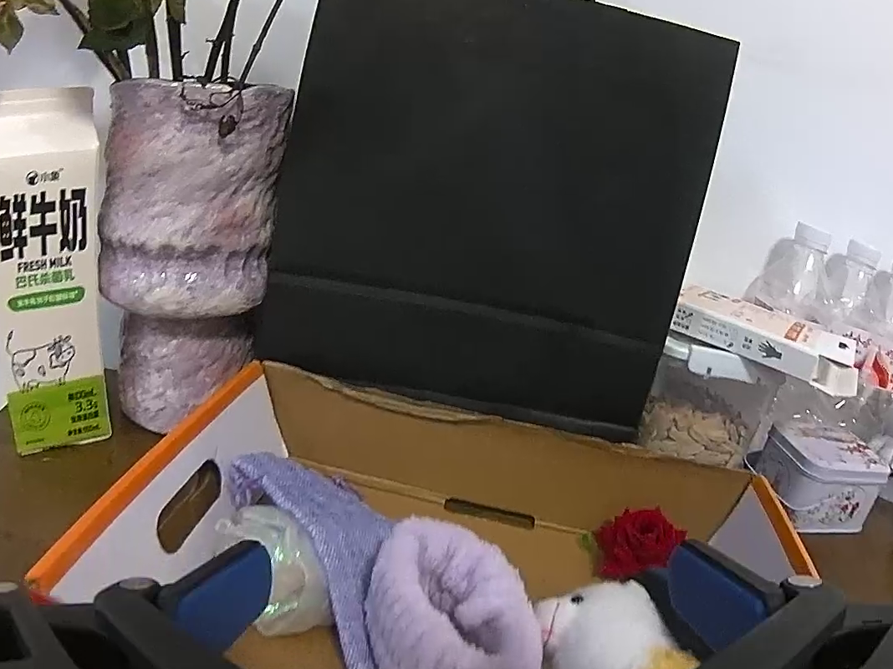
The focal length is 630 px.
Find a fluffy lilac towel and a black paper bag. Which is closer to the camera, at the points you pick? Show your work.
Fluffy lilac towel: pixel (453, 624), depth ~ 24.4 cm
Black paper bag: pixel (495, 175), depth ~ 34.5 cm
Depths: 24.4 < 34.5
Closer: fluffy lilac towel
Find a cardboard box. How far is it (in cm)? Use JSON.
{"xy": [523, 484], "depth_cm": 38.6}
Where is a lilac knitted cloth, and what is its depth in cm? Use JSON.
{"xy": [346, 534], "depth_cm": 28.5}
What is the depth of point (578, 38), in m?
0.312
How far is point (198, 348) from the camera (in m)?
0.382
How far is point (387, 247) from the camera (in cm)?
36.2
